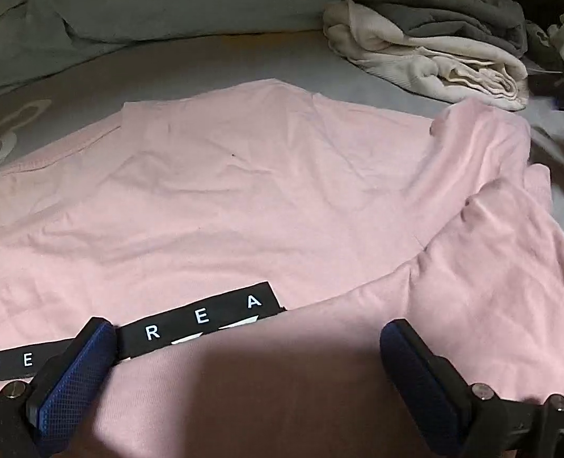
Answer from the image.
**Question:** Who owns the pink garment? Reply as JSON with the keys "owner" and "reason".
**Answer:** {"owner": null, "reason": "The photo does not show who owns the garment."}

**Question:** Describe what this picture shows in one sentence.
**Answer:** A pink garment with a black strip of white lettering lies on a grey surface, with folded cloths behind it and two dark gripper fingers in the foreground.

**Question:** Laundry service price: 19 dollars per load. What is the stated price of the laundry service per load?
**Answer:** 19 dollars

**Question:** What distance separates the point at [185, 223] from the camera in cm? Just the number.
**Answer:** 13.7

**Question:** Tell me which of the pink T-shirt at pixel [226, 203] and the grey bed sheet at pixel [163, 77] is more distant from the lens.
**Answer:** grey bed sheet

